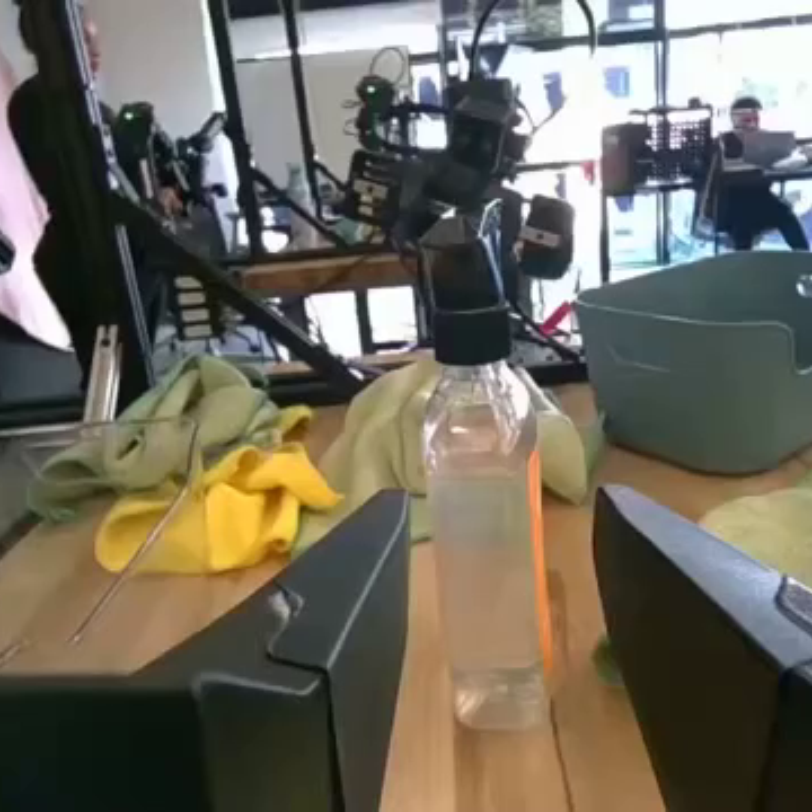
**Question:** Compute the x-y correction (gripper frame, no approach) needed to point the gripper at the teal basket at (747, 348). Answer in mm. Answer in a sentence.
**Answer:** You'd move 189 mm to the right and 81 mm down.

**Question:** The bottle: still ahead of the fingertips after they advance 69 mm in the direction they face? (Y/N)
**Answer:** Y.

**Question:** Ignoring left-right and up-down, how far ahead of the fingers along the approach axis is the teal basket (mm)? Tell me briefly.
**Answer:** 377 mm more.

